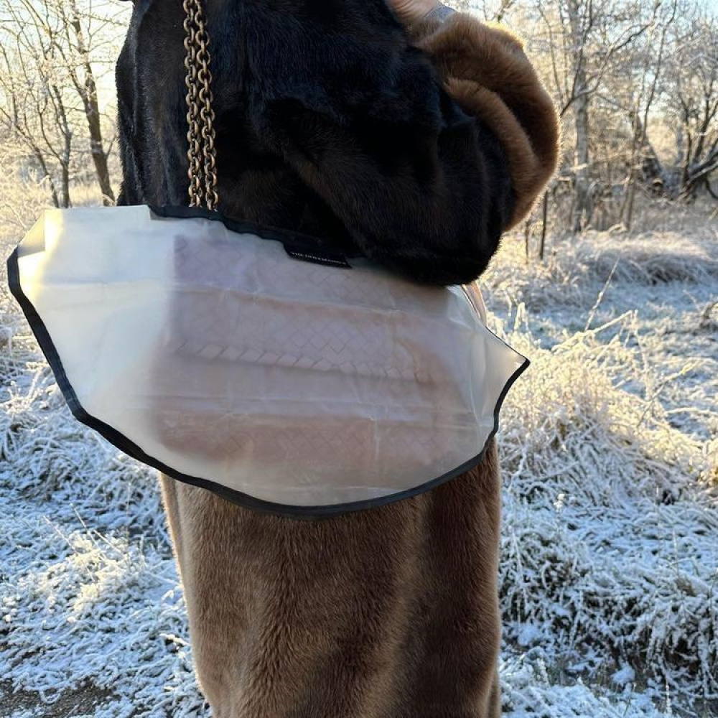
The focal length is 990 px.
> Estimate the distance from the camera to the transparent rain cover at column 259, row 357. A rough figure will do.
about 866 mm
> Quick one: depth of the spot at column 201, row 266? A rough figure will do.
about 864 mm
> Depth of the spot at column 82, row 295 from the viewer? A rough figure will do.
about 859 mm
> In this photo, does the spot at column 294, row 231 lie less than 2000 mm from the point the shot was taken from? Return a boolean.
true
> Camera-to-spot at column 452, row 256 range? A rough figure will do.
about 916 mm
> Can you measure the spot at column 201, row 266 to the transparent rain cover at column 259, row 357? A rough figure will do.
about 95 mm
